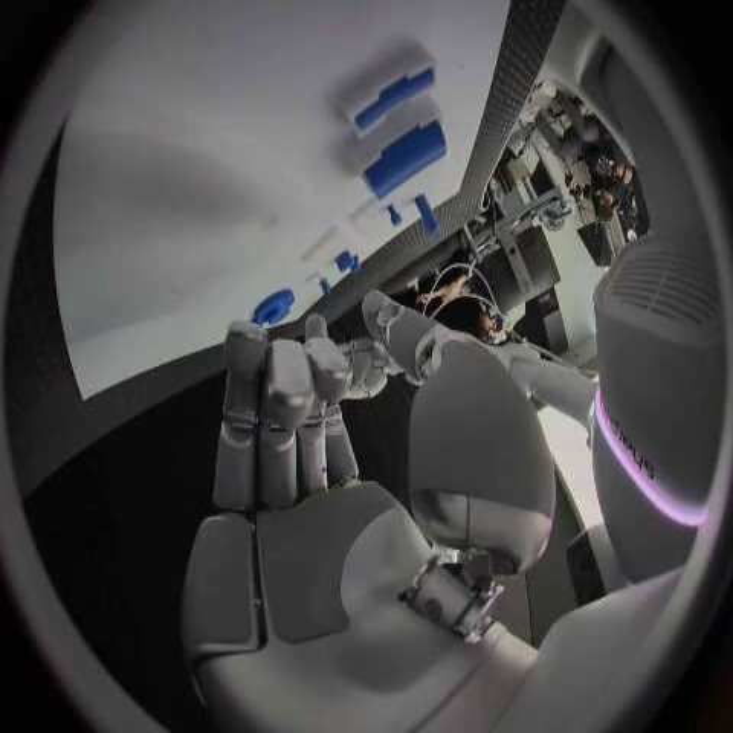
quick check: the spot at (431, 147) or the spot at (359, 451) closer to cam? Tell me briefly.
The spot at (431, 147), by the look of it.
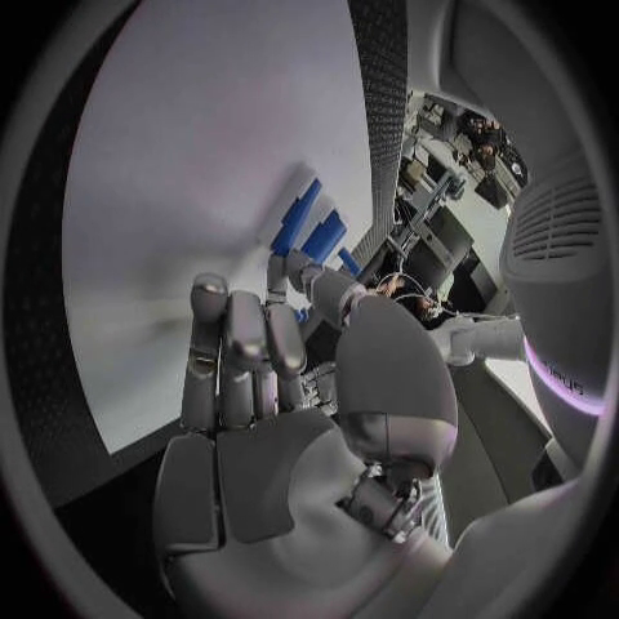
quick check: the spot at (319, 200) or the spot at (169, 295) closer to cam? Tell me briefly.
The spot at (169, 295), by the look of it.
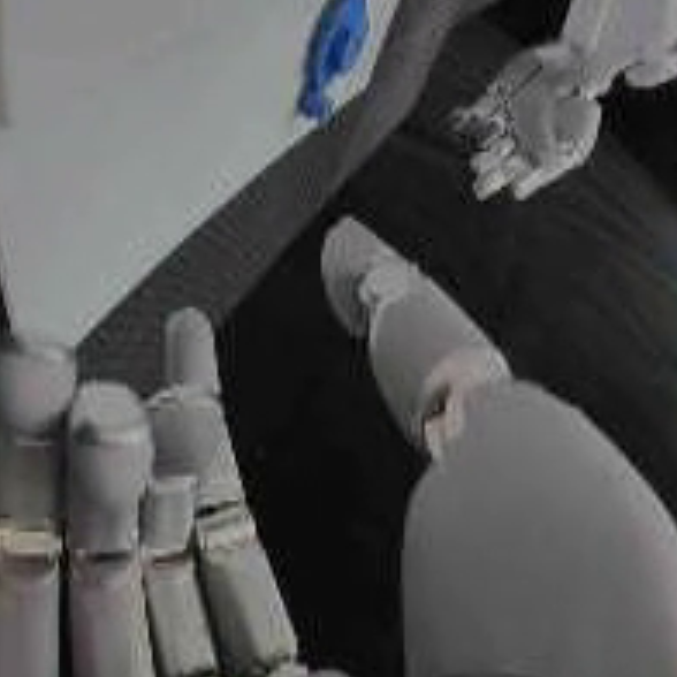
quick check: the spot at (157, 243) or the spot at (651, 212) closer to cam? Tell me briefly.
The spot at (157, 243), by the look of it.
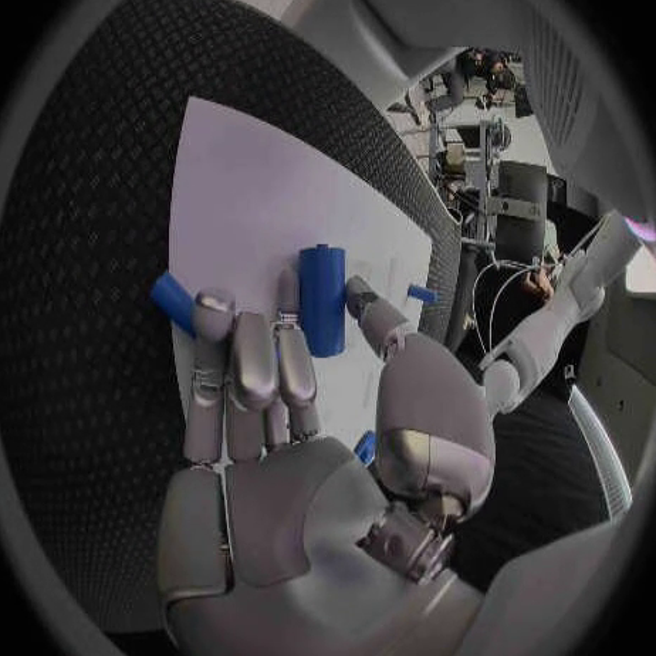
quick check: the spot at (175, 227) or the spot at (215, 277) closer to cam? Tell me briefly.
The spot at (175, 227), by the look of it.
